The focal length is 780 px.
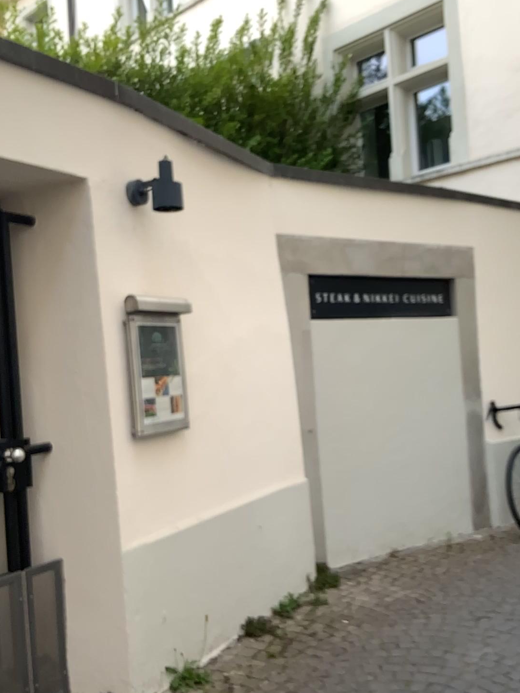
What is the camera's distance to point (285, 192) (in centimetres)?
473

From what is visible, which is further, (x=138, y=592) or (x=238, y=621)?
(x=238, y=621)

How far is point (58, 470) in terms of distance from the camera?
322cm

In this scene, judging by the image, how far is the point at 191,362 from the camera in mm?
3695

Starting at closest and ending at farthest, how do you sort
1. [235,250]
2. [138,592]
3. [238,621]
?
[138,592], [238,621], [235,250]

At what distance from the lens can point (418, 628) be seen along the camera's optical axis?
3.73 meters

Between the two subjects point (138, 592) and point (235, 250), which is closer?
point (138, 592)

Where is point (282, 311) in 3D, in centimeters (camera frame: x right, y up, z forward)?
(13, 21, 470)

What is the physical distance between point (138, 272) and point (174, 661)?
5.45 ft

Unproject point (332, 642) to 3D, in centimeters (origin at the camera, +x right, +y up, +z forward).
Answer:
(34, -140, 363)

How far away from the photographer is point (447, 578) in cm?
449

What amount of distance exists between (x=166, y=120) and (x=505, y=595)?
302 centimetres

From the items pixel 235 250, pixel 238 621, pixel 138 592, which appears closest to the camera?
pixel 138 592

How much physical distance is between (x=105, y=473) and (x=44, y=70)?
1.56 meters

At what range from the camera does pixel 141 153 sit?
11.3ft

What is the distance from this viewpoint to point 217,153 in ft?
13.6

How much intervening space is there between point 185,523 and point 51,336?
101 centimetres

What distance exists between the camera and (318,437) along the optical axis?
193 inches

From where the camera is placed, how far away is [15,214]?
3.28 meters

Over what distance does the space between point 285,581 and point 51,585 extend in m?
1.57

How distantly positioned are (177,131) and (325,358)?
5.95 feet

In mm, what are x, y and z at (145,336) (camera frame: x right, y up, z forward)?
(-483, 40, 3289)
